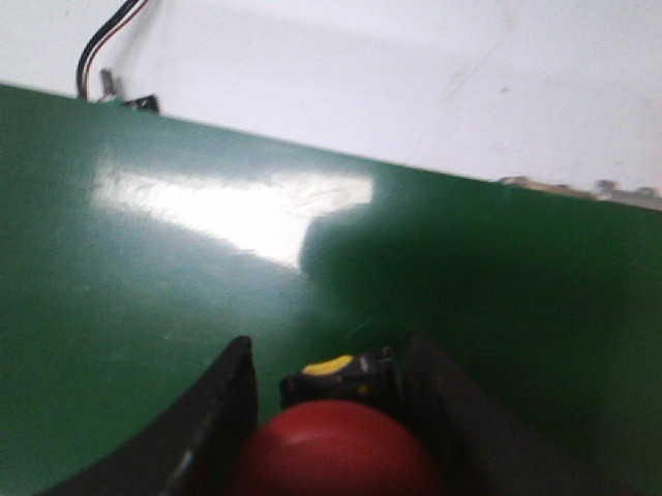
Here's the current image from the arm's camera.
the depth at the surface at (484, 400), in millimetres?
84 millimetres
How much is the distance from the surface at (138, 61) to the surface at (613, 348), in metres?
0.253 metres
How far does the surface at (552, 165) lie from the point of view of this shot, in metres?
0.254 metres
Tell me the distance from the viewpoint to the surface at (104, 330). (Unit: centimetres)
19.0 centimetres
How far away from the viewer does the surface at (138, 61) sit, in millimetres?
266 millimetres
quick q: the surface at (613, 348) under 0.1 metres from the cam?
no
